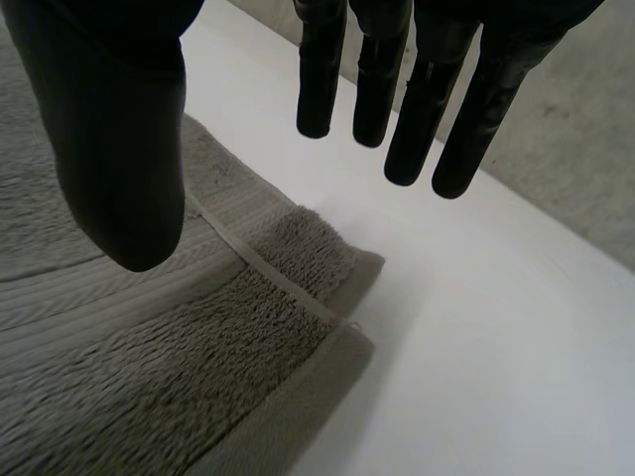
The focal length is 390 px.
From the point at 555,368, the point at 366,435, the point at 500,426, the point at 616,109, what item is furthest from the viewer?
the point at 616,109

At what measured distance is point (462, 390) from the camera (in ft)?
0.69

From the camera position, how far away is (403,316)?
231 millimetres

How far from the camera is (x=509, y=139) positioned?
513 millimetres

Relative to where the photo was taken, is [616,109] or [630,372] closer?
[630,372]

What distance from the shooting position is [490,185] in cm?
50.7

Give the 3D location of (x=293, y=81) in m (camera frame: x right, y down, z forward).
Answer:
(-0.025, -0.183, 0.467)

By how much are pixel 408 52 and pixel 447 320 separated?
424mm

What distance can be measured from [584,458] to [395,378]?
4.75 inches

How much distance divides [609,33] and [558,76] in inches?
2.34

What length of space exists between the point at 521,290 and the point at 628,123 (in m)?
0.29

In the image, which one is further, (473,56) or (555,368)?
(473,56)

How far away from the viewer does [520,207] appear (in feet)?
1.62

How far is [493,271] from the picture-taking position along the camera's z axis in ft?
1.07

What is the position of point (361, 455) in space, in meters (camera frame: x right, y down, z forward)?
(0.020, 0.091, 0.159)

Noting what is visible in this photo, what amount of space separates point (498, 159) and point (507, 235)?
167mm

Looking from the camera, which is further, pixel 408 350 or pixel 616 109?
pixel 616 109

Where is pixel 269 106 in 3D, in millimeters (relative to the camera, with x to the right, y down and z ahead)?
(-44, -126, 383)

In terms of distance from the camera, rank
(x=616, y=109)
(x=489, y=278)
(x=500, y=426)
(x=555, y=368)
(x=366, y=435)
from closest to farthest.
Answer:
(x=366, y=435) < (x=500, y=426) < (x=555, y=368) < (x=489, y=278) < (x=616, y=109)

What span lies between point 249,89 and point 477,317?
0.972ft

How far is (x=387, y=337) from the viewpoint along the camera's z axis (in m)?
0.21

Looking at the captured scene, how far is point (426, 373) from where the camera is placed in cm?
20.6

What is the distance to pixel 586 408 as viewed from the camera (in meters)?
0.24
